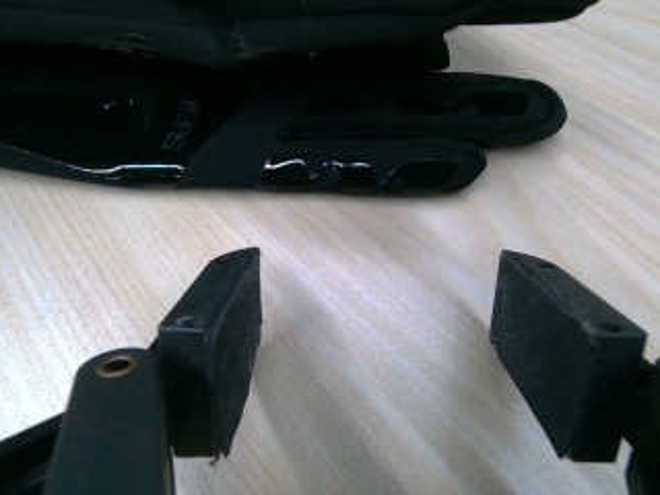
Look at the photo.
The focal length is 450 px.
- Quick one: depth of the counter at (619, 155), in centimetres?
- Maybe 13.9 cm.
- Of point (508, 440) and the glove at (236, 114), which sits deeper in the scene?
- Looks like the glove at (236, 114).
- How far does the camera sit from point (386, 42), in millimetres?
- Somewhere near 110 mm.
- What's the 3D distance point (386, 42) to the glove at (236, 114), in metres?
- About 0.053 m, straight-line.
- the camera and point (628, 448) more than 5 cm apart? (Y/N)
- Y
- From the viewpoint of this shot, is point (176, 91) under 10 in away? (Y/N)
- Y
